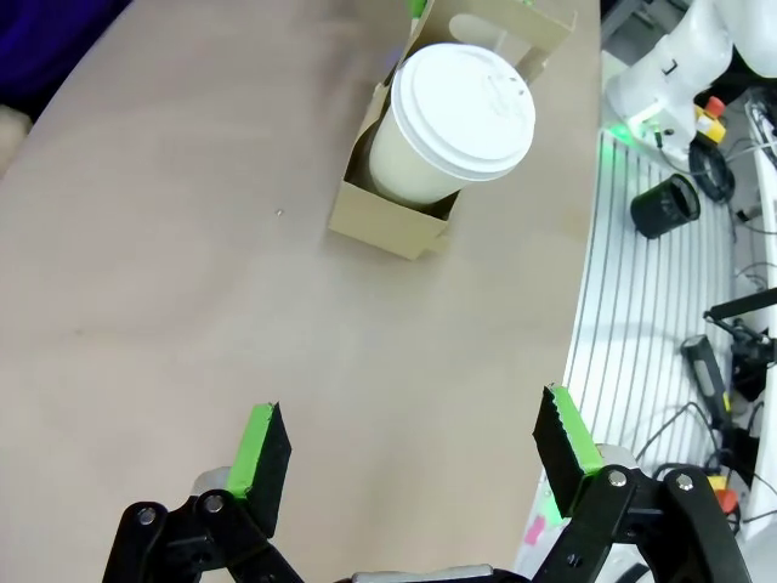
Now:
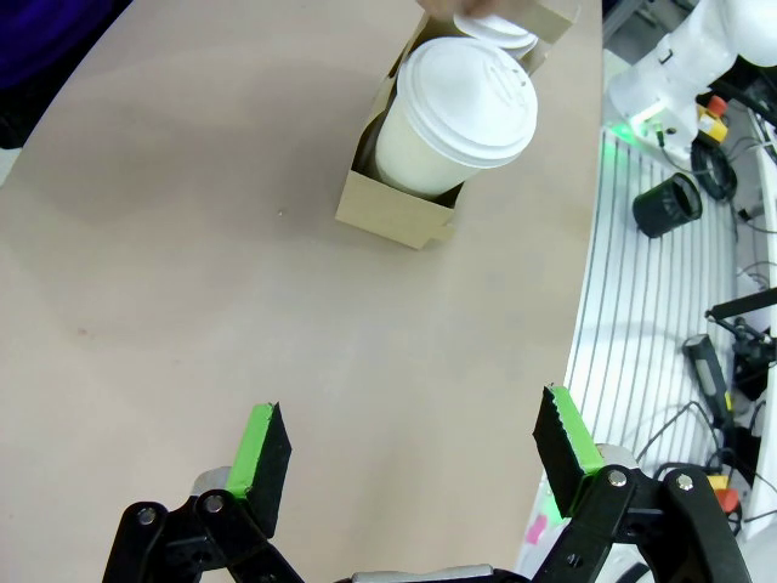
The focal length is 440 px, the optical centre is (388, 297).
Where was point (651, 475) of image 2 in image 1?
[650, 475]
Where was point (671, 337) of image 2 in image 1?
[670, 337]
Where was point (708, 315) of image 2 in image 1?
[706, 315]
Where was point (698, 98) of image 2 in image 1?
[696, 99]
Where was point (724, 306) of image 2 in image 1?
[722, 307]
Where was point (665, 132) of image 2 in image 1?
[663, 133]
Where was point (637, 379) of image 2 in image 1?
[636, 380]
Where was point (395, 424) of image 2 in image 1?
[393, 427]
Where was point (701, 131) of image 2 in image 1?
[699, 132]
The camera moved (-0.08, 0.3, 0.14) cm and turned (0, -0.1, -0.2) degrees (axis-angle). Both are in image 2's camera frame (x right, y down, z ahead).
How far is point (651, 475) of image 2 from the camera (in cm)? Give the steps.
Same point in image 1: (650, 475)
Lens distortion: too large to triangulate
Depth by eye: about 56.7 cm
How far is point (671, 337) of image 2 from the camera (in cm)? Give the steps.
Same point in image 1: (670, 337)
Lens distortion: too large to triangulate
Depth by eye: about 63.5 cm
